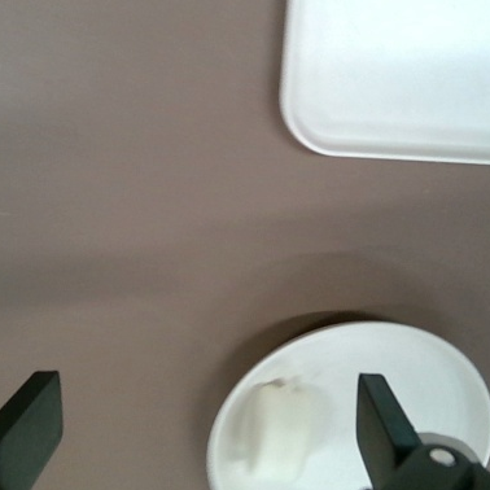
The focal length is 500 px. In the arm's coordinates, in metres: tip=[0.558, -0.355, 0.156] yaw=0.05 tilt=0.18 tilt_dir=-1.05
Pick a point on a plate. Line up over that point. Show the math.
Plate: pixel (438, 388)
Spot straight below the gripper: (203, 250)
Gap right in the image ≈ 0.162 m
Gap up in the image ≈ -0.107 m
Image right, in the arm's axes = (cos(yaw), sin(yaw)) = (cos(0.05), sin(0.05)) = (0.999, 0.050)
Image up, in the arm's axes = (-sin(yaw), cos(yaw)) = (-0.050, 0.999)
Move = gap right × image right + gap up × image up = 0.162 × (0.999, 0.050) + (-0.107) × (-0.050, 0.999) = (0.167, -0.099) m
Goal = tip + move = (0.558, -0.355) + (0.167, -0.099) = (0.725, -0.454) m
Distance to move = √(0.167² + (-0.099)²) = 0.194 m
Lined up before moving (within 0.02 m)? 0.194 ≥ 0.02, so no
